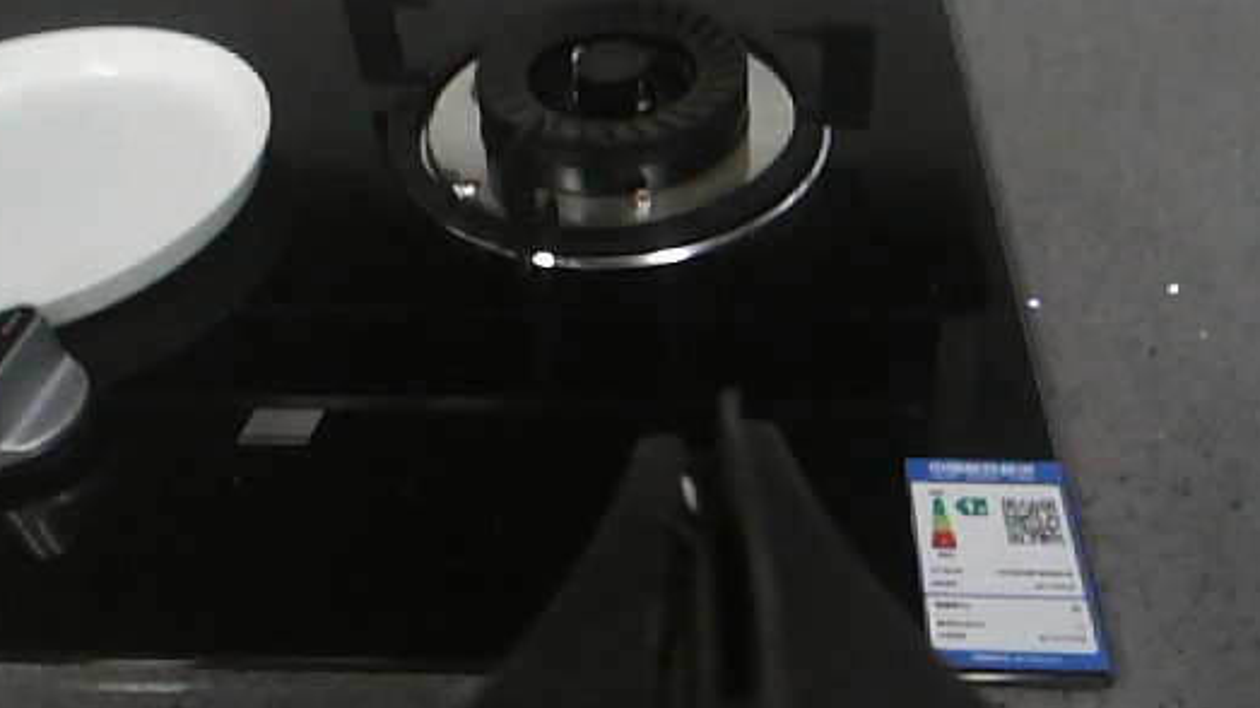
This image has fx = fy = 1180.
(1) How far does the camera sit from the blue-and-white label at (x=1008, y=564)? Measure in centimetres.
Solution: 33.0 cm
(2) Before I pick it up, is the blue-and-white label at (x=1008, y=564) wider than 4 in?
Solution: No
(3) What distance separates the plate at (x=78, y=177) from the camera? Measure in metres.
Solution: 0.467 m
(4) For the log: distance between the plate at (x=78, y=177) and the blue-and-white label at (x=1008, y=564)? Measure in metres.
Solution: 0.371 m
